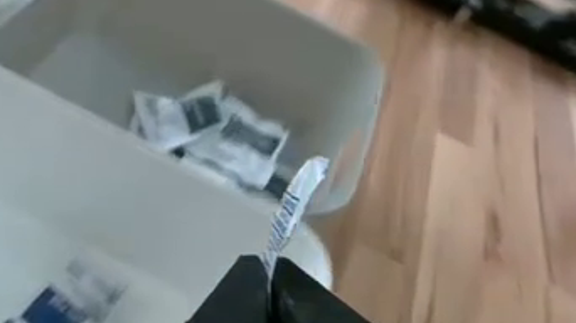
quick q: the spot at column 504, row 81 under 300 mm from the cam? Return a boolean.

false

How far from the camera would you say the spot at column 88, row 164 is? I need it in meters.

Its depth is about 0.221 m.

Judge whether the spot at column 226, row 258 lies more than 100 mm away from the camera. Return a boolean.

true

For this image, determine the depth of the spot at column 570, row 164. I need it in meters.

Its depth is about 0.486 m.

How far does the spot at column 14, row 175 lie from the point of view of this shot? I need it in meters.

About 0.236 m.

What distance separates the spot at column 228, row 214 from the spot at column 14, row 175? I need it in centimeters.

10.3 cm

